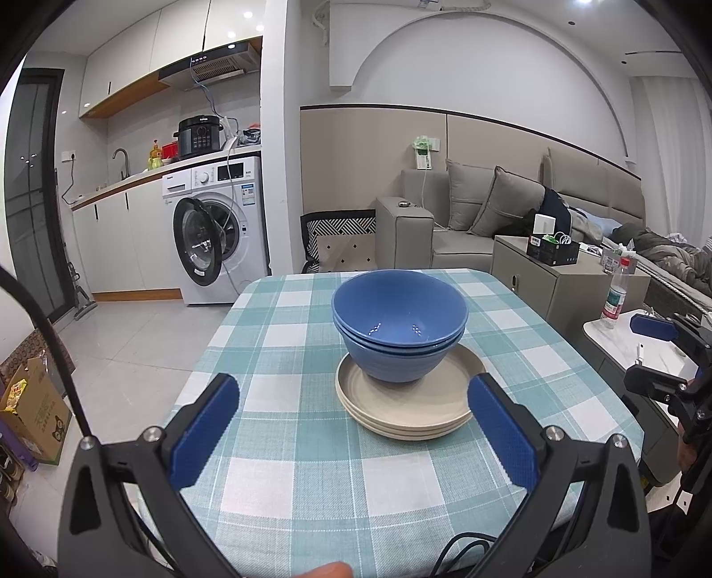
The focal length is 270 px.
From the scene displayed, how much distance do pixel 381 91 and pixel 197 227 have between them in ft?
5.024

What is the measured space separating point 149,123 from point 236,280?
68.51 inches

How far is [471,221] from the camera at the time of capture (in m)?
1.599

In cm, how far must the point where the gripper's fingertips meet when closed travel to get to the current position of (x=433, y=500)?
20.5

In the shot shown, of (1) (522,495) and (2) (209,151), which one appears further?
(2) (209,151)

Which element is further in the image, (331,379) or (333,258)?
(333,258)

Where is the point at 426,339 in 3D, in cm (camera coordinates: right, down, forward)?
(9.8, 5.9, 35.6)

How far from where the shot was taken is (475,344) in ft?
1.467

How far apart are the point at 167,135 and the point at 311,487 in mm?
2491

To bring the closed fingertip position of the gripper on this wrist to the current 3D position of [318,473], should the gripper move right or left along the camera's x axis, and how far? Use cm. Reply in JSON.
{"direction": "left", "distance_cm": 3.8}

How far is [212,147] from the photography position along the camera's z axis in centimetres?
128.3

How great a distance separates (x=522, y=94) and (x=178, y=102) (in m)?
2.823

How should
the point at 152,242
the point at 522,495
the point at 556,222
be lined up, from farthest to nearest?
1. the point at 152,242
2. the point at 556,222
3. the point at 522,495

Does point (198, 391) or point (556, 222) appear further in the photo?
point (556, 222)

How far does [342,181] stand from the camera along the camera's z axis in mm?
1811

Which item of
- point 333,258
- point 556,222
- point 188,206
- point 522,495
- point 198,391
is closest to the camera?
point 522,495

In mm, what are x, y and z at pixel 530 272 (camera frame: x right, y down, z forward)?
(605, -78, 789)

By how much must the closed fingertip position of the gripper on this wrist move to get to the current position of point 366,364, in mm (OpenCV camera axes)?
(15, 44, 173)

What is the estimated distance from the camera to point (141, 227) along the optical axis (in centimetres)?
138.4

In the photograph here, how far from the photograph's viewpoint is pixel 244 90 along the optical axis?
1482 millimetres

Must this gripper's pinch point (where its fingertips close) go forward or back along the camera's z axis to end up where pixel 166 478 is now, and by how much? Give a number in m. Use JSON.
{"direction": "back", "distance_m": 0.085}

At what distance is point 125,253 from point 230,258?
97.5 centimetres

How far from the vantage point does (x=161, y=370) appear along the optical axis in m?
1.014

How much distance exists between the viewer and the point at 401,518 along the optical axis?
19.4cm

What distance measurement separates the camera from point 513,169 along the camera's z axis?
1751mm

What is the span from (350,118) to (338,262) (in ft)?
3.544

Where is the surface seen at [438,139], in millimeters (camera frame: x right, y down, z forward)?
(616, -1126, 1671)
